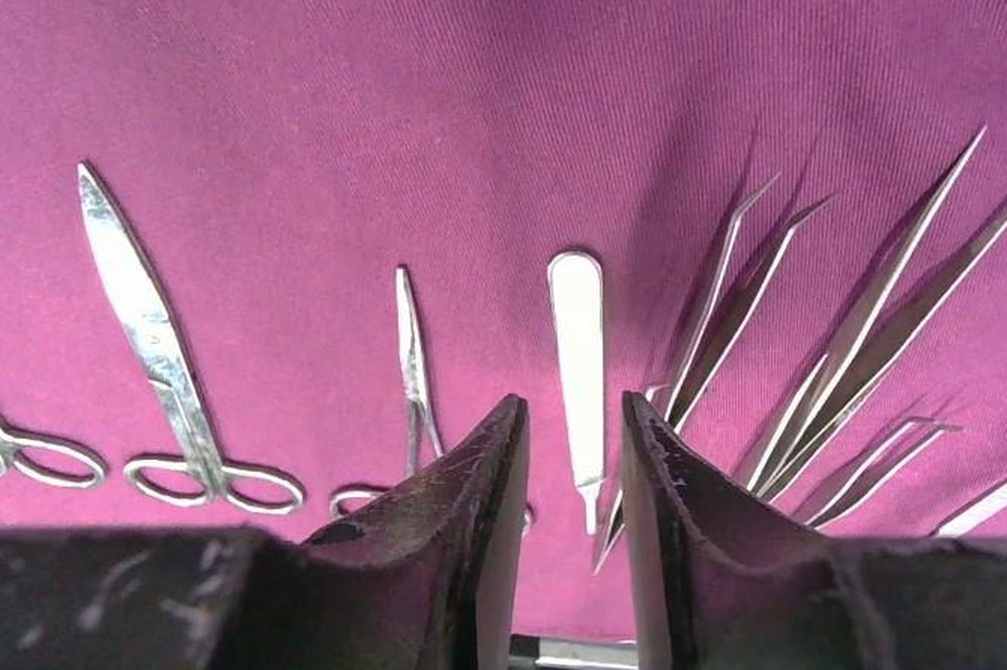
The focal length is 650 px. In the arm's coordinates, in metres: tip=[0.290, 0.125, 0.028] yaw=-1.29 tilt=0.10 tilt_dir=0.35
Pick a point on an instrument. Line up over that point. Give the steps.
Instrument: at (137, 301)
Going straight down, the gripper lands at: (574, 367)
Gap right in the image ≈ -0.096 m
Gap up in the image ≈ 0.021 m
Image right, in the arm's axes = (cos(yaw), sin(yaw)) = (cos(-1.29), sin(-1.29)) = (0.277, -0.961)
Image up, in the arm's axes = (-sin(yaw), cos(yaw)) = (0.961, 0.277)
Move = gap right * image right + gap up * image up = -0.096 * (0.277, -0.961) + 0.021 * (0.961, 0.277) = (-0.006, 0.098) m
Target = tip + move = (0.290, 0.125) + (-0.006, 0.098) = (0.284, 0.223) m
Distance to move = sqrt((-0.006)^2 + 0.098^2) = 0.098 m
Already lined up (within 0.02 m)? 0.098 >= 0.02, so no
